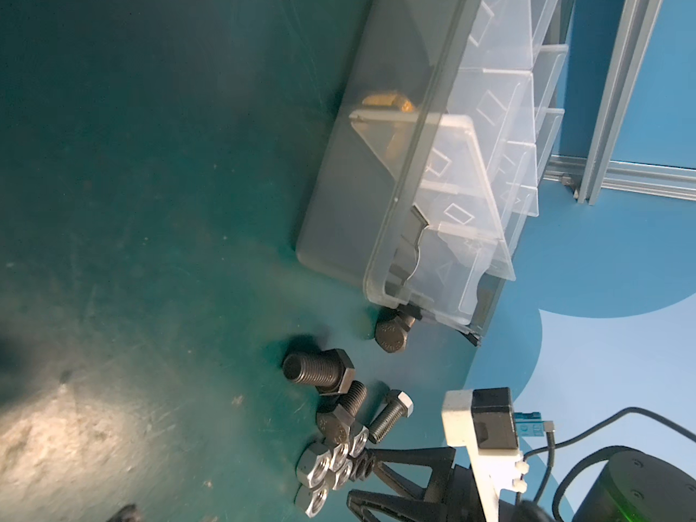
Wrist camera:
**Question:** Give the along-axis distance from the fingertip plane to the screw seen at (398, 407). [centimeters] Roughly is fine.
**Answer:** 19 cm

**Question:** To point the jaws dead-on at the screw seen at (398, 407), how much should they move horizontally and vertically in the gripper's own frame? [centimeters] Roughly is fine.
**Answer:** 6 cm to the right, then 15 cm down

